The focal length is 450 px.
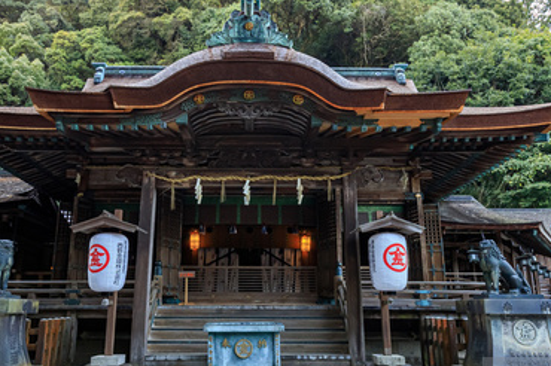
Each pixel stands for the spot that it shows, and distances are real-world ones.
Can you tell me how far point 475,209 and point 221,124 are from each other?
1123cm

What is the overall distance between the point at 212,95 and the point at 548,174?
59.4 feet

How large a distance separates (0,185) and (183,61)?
1043 centimetres

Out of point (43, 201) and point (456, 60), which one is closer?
point (43, 201)

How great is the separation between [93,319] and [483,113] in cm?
900

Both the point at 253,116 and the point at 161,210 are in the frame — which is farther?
the point at 161,210

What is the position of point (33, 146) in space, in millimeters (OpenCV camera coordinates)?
(-5202, -785, 9397)

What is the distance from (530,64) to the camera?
22.6 m

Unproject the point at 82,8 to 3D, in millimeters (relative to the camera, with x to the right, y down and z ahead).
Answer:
(-16724, -15119, 38093)

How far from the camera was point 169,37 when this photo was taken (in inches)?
1152

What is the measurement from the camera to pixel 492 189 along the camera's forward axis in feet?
74.7

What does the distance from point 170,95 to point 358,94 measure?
3.12 meters

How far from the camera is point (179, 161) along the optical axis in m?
9.19

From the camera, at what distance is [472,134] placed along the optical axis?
937 centimetres

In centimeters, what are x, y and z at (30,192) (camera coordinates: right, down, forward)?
(-740, 29, 1320)

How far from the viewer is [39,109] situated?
24.9ft

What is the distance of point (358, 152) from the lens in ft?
30.4

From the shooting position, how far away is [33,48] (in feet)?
99.4

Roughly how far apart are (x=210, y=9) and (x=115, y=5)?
11443 mm

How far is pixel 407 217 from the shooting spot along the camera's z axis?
10.6 metres

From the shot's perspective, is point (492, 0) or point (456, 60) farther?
point (492, 0)

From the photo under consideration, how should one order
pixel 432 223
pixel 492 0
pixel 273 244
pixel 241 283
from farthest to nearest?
1. pixel 492 0
2. pixel 273 244
3. pixel 241 283
4. pixel 432 223

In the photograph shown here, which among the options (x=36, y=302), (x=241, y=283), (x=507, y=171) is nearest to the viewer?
(x=36, y=302)
